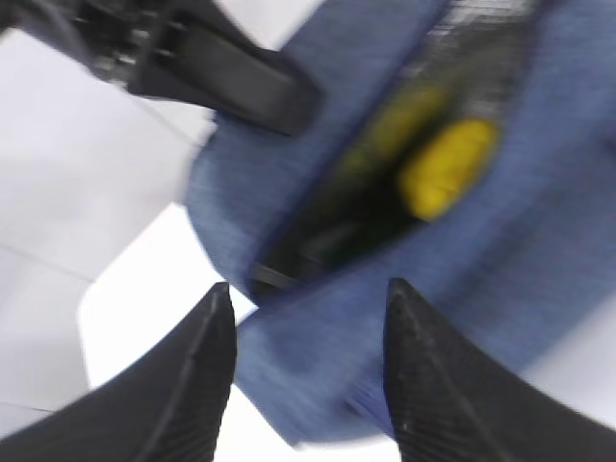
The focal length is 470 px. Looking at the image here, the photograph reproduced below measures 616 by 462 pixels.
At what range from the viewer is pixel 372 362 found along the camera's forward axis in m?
0.172

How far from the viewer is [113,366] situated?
467mm

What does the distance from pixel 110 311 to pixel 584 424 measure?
51.5 centimetres

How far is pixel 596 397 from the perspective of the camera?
9.99 inches

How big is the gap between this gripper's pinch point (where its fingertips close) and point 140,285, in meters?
0.422

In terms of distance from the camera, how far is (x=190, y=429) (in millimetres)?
79

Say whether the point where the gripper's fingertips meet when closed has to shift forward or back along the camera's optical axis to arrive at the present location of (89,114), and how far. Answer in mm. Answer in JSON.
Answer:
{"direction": "forward", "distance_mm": 468}

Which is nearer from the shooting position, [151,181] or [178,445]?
[178,445]

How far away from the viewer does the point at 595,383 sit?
25.7cm

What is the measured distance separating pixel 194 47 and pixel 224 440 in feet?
1.024

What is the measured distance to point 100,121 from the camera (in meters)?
0.599

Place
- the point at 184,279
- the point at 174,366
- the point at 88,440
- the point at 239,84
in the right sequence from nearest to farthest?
the point at 88,440, the point at 174,366, the point at 239,84, the point at 184,279

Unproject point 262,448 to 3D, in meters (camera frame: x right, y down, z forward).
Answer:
(-0.034, 0.169, 0.343)

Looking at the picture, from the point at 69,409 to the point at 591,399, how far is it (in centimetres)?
27.3

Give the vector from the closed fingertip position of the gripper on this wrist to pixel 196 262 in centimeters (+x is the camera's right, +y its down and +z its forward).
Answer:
(-11.1, 2.3, 34.7)

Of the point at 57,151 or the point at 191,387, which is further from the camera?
the point at 57,151

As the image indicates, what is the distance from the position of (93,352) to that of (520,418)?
1.670 feet

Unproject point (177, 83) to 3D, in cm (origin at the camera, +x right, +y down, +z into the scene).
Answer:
(-4.2, -4.1, 15.0)

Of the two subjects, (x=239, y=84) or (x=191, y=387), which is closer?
(x=191, y=387)

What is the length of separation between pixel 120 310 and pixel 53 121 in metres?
0.254

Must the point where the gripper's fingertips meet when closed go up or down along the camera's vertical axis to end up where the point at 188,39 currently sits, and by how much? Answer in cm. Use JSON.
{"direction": "up", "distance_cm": 7.9}

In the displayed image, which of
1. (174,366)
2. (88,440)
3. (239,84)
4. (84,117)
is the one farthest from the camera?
(84,117)

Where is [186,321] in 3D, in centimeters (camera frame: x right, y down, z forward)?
(-2.5, 2.2, 9.5)

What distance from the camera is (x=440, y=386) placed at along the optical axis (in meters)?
0.075

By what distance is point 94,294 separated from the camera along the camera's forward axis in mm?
536

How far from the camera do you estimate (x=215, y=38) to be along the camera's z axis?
148mm

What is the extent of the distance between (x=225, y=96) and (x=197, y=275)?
33.2 cm
